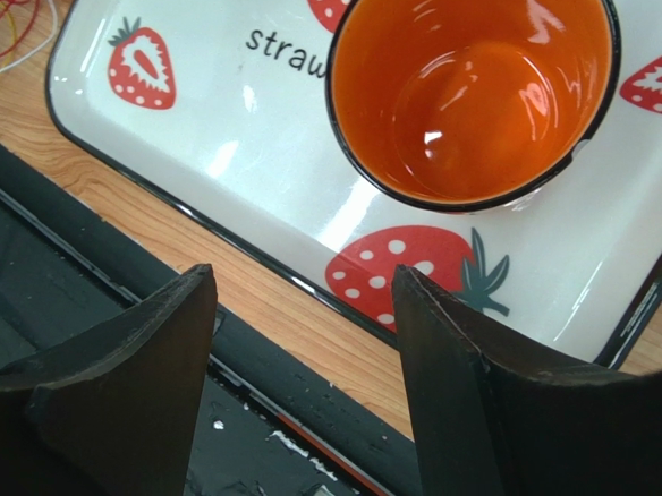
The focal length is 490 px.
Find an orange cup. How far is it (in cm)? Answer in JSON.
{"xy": [473, 71], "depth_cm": 22.5}
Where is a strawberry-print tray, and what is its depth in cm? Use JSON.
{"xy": [188, 66], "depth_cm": 29.1}
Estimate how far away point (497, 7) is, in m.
0.19
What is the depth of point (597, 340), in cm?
20.4
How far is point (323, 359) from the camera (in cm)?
25.7
